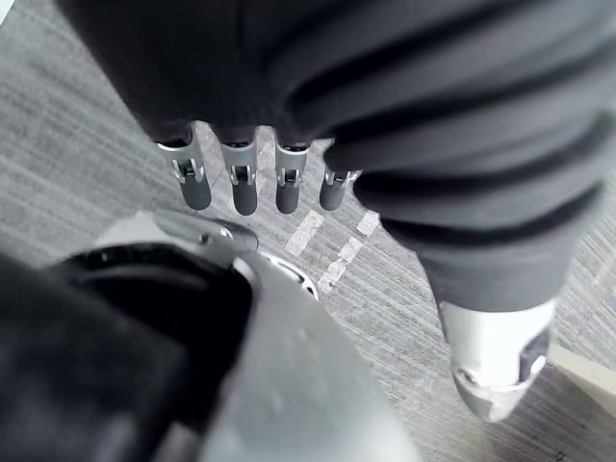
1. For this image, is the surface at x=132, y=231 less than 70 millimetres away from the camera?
Nope.
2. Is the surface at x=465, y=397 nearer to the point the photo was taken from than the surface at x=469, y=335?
Nope.
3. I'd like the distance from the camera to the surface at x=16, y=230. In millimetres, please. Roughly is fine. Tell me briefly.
Estimated at 568 millimetres.
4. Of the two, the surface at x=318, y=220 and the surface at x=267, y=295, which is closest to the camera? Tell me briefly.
The nearer one is the surface at x=267, y=295.
